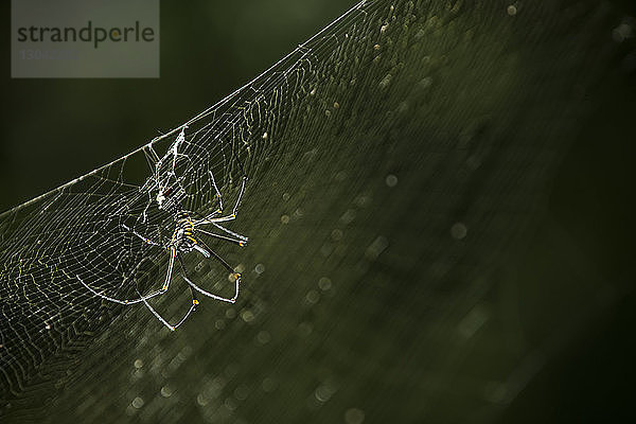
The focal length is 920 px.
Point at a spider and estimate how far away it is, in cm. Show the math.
Location: (186, 236)
Edges: (169, 328), (183, 128)
Span in pixels = sqrt((183 - 169)^2 + (328 - 128)^2) = 200 px
Real span: about 11.0 cm
Depth = focal length * real span / span in pixels = 920 * 11.0 / 200 = 50.6 cm
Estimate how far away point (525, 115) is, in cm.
38.8
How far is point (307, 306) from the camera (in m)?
0.467
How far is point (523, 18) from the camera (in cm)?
39.5
